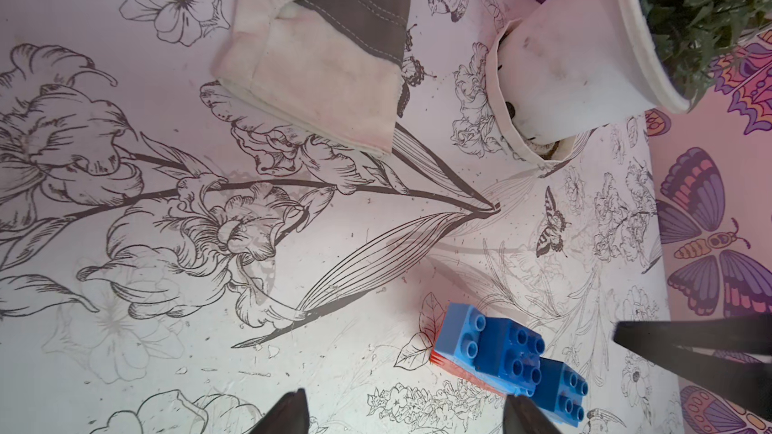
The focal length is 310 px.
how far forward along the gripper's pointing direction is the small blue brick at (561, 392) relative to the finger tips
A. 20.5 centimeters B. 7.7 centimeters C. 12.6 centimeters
B
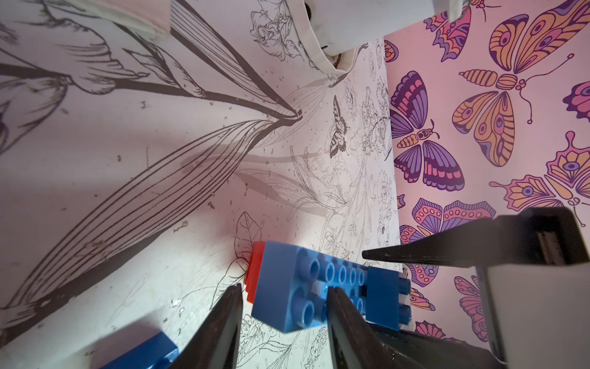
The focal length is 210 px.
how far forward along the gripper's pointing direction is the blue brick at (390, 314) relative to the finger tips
1.7 centimeters.
